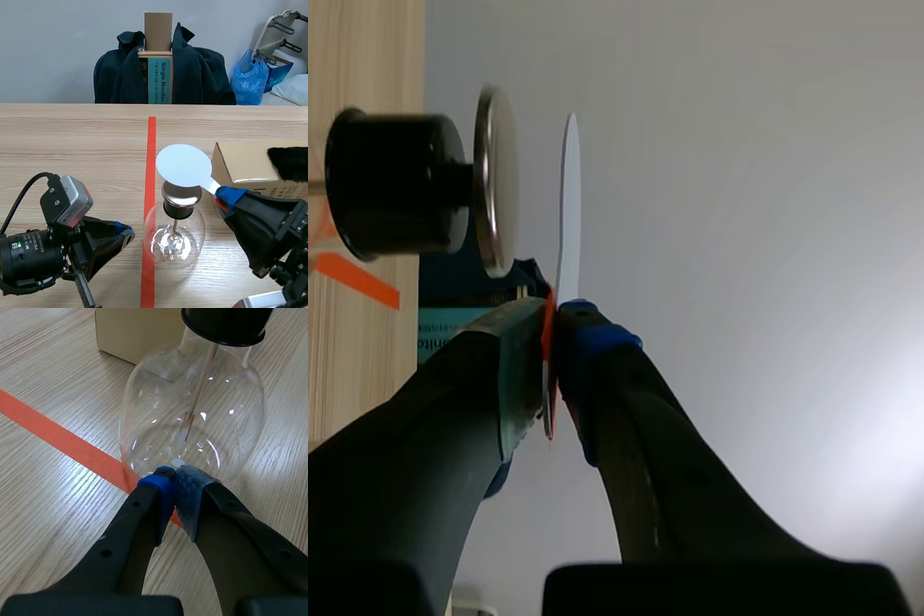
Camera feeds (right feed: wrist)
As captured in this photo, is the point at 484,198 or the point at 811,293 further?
the point at 811,293

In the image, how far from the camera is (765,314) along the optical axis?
3.920 feet

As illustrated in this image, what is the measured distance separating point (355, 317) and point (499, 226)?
1.058ft

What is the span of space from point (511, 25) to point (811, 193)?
664mm

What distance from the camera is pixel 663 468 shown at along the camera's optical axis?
67 mm

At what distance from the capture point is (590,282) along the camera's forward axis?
1.117 meters

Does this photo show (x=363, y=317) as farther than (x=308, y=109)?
Yes

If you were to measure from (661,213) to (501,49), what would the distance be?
0.431 meters

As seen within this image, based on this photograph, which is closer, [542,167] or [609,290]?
[542,167]

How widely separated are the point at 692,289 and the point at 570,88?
499mm

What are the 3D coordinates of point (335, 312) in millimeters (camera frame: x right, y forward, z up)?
(-205, 358, -3)

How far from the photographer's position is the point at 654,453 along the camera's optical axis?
6.9 centimetres

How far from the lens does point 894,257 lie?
113.2cm

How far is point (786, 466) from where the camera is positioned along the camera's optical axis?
152.2cm

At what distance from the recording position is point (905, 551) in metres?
1.825

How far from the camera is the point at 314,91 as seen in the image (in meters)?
0.335

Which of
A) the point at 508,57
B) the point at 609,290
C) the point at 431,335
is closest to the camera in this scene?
the point at 431,335

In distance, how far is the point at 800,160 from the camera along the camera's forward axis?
3.304 ft

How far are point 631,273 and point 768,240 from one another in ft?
0.999

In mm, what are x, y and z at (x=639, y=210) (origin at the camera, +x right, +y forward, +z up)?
(48, 1039, 200)

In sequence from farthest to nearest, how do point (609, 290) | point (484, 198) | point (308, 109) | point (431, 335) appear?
point (609, 290)
point (431, 335)
point (308, 109)
point (484, 198)

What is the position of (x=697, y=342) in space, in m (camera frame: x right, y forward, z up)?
(0.197, 1.229, -0.083)

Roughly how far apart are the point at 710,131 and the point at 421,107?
1.870 ft
